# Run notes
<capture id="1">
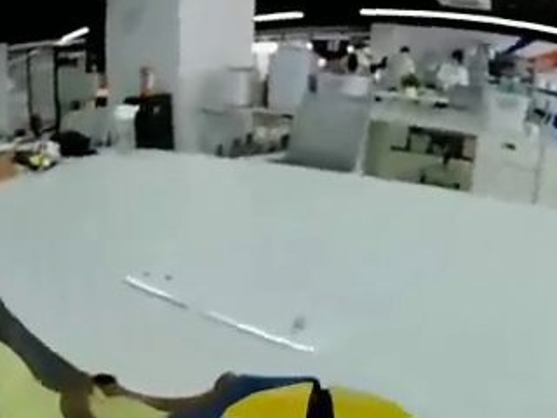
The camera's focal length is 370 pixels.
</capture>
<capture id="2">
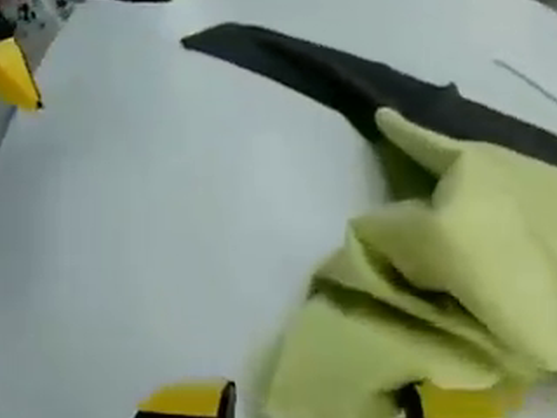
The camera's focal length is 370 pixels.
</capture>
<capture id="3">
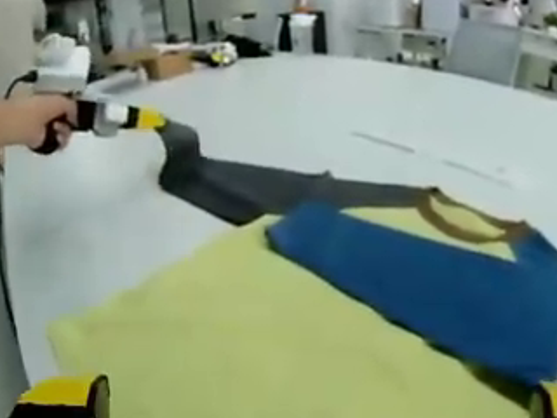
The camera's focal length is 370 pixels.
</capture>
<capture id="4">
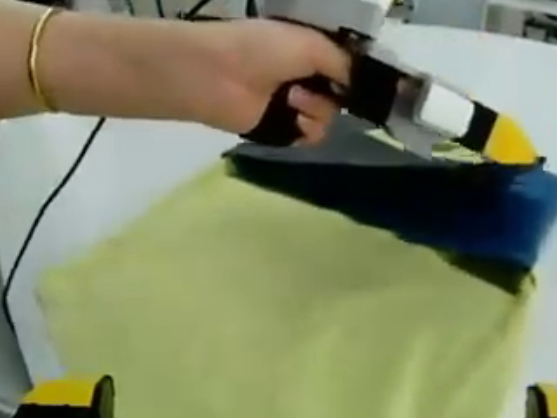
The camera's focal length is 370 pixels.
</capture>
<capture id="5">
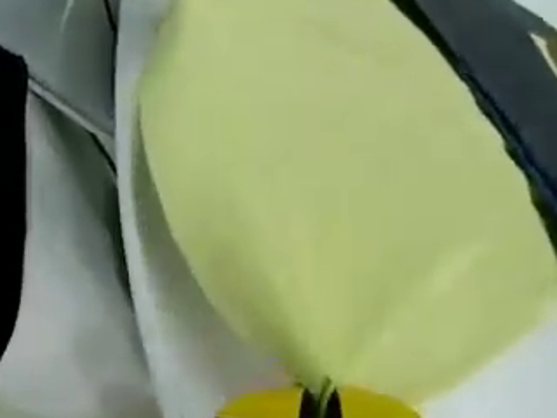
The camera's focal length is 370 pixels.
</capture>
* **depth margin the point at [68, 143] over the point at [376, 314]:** 2.5 in
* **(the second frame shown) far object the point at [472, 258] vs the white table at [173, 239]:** The white table at [173, 239]
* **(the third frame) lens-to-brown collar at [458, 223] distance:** 14.2 in
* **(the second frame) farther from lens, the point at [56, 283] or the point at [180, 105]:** The point at [180, 105]
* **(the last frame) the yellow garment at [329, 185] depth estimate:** 8.2 in
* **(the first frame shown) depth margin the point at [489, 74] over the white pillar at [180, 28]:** 95.3 in
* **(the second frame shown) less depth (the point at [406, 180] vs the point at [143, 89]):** The point at [406, 180]
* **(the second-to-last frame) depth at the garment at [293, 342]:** 8.2 in
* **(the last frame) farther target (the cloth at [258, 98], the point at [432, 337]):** The cloth at [258, 98]
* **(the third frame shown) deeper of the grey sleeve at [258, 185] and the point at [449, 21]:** The point at [449, 21]
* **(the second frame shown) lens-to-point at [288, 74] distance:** 13.1 in
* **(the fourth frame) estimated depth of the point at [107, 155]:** 20.7 in
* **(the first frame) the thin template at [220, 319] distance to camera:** 15.7 in
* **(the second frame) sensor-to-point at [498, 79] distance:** 13.2 in
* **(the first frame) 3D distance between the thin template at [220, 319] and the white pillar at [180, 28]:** 107.8 in
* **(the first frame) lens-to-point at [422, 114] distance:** 97.2 in
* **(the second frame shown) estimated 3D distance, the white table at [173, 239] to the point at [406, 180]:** 5.8 in
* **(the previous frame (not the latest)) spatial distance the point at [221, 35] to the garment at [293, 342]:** 6.7 in
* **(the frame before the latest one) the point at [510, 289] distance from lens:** 7.8 in
